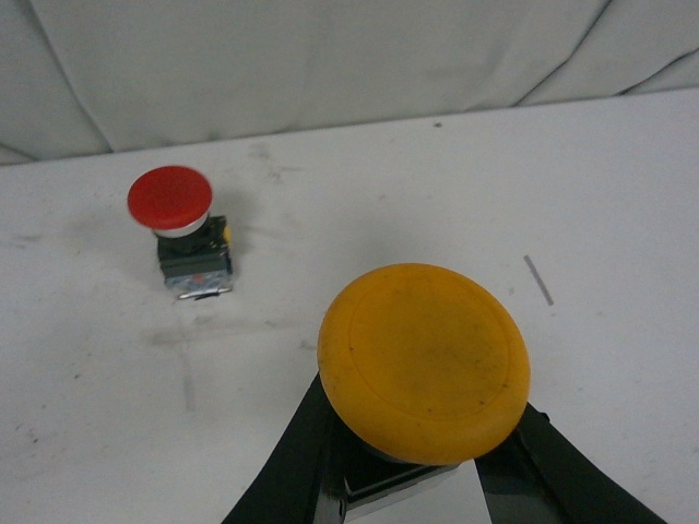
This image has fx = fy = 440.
After turning the image 90 degrees counterclockwise, is the red-capped button at (170, 197) above or below the yellow button at (423, 362)?
Options: above | below
below

Would the left-right distance between the yellow button at (423, 362) and the red-capped button at (170, 197) start shrinking if the yellow button at (423, 362) rolled toward the right of the picture?
Options: yes | no
no

